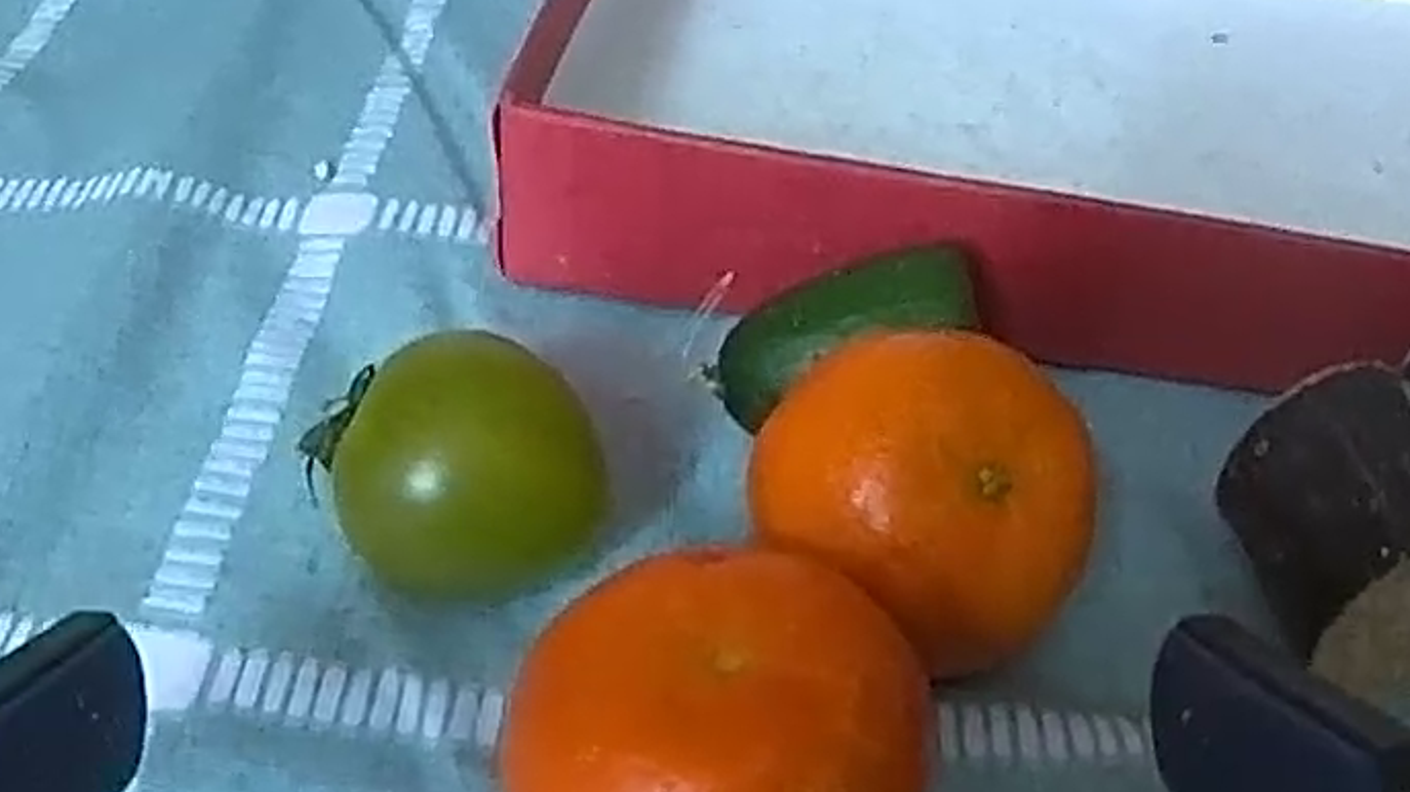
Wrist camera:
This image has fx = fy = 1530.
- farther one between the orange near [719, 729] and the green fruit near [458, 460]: green fruit
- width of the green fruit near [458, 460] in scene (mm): 34
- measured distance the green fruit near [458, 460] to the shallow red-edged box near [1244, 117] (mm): 207
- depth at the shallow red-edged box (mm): 312
